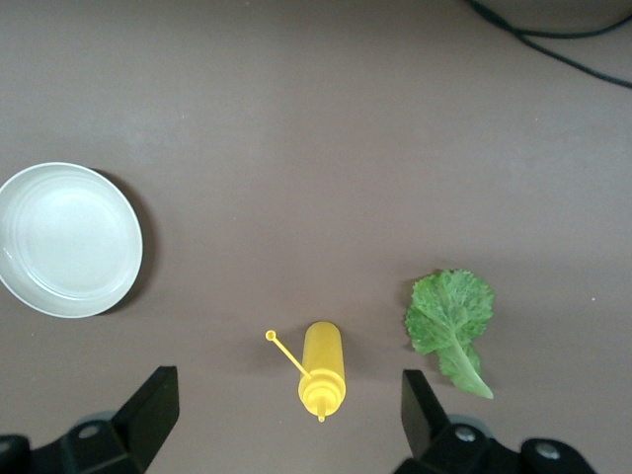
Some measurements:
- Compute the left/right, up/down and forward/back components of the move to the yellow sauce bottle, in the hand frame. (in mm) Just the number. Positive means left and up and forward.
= (-15, -106, +194)
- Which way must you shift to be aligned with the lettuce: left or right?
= right
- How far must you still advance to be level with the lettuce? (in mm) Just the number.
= 316
